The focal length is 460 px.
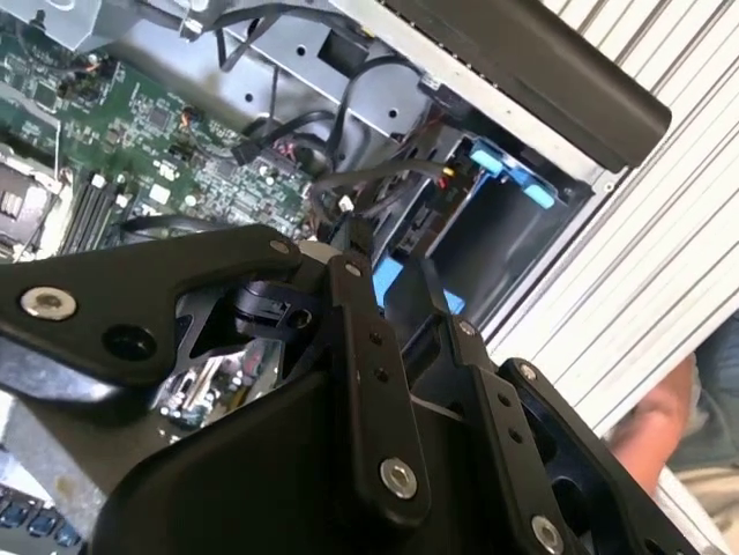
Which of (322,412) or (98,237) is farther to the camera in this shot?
(98,237)

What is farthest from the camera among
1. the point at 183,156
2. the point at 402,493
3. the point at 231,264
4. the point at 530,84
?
the point at 183,156

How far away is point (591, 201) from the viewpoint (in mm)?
218

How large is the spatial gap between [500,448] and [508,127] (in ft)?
0.532

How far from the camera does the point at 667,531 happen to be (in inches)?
3.24

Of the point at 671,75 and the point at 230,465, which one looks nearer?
the point at 230,465

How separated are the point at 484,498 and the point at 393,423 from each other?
0.020 meters

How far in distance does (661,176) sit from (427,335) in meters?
0.359

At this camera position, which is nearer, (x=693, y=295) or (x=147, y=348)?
(x=147, y=348)

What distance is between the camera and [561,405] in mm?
107

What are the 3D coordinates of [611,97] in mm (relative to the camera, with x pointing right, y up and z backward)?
(106, 78, -197)

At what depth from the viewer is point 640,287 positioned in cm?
42.4

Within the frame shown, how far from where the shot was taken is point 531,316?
0.432 m

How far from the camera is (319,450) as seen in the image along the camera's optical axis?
0.070m

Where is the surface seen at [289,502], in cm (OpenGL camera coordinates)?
(-1.1, -3.0, -6.1)

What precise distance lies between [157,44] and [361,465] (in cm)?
36.2

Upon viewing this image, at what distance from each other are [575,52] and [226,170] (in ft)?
0.837

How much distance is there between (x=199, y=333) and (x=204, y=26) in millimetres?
172

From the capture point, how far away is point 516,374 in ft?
0.366

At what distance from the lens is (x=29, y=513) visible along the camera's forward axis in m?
0.336

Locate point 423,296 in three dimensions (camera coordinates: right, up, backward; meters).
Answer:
(0.016, -0.006, -0.133)

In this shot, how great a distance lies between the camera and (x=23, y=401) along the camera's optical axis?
0.200ft

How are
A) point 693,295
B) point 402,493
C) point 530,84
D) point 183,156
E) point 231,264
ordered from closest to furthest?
1. point 402,493
2. point 231,264
3. point 530,84
4. point 183,156
5. point 693,295
